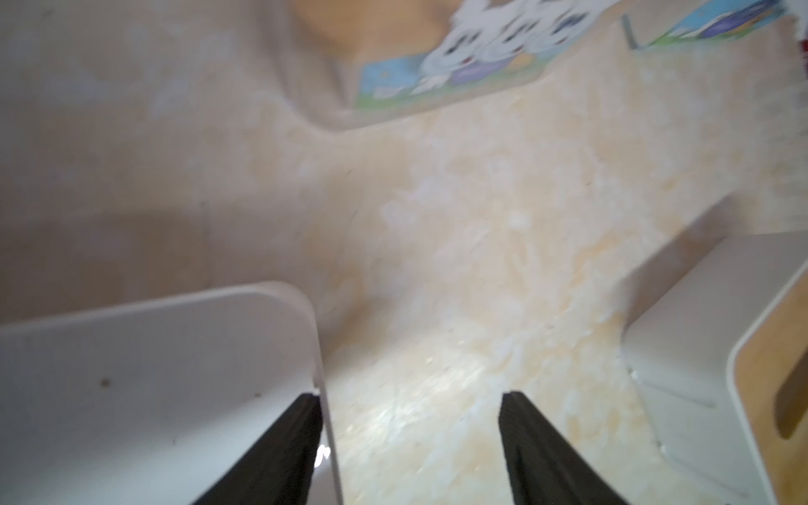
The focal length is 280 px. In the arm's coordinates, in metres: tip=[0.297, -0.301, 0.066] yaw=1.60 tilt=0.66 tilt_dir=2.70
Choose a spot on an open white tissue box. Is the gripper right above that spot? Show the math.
Open white tissue box: pixel (175, 350)
Spot straight below the gripper: (373, 366)
Error right in the picture ~ -0.085 m
Error up in the picture ~ 0.013 m
Picture right, in the arm's axes = (cos(yaw), sin(yaw)) = (cos(1.60), sin(1.60)) = (-0.029, 1.000)
Picture up, in the arm's axes = (-sin(yaw), cos(yaw)) = (-1.000, -0.029)
Move = error right * picture right + error up * picture up = -0.085 * (-0.029, 1.000) + 0.013 * (-1.000, -0.029) = (-0.011, -0.085) m
Goal = tip + move = (0.297, -0.301) + (-0.011, -0.085) = (0.286, -0.386) m
Length of the move = sqrt((-0.011)**2 + (-0.085)**2) = 0.086 m
Lined up (within 0.02 m)? 0.086 >= 0.02, so no
